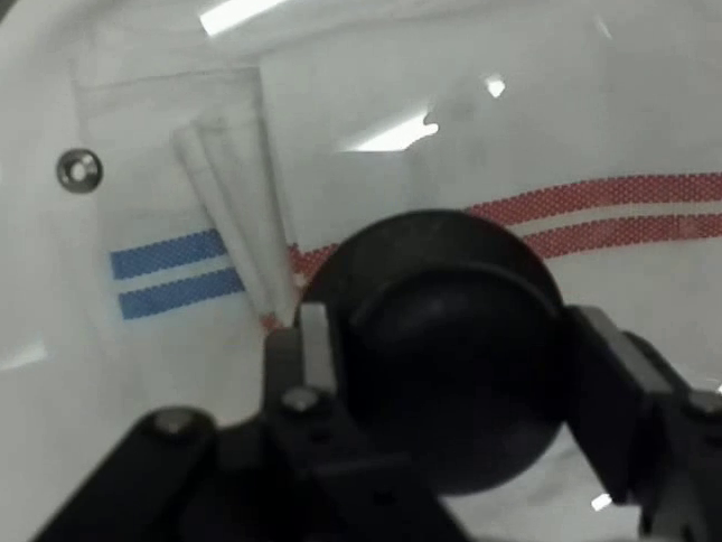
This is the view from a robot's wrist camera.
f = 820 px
Q1. How far is the black knob at (438, 353) from where the picture was taken, in millimetres? Leave out the unit.
A1. 156

Q2. How far is pixel (139, 100) from where the picture was taken, in millimetres? Leave out the unit.
A2. 285

Q3. How far is pixel (318, 164) from where the picture was taken, in millimetres? Leave out the unit.
A3. 269

Q4. How far is pixel (579, 99) from where the picture was taken, in millimetres? Leave out the unit.
A4. 267

Q5. How far is pixel (0, 158) from where the picture was taken, in millimetres? Leave out the unit.
A5. 289

Q6. How far is pixel (95, 189) from where the picture was taken, in millimetres? Leave out the unit.
A6. 294

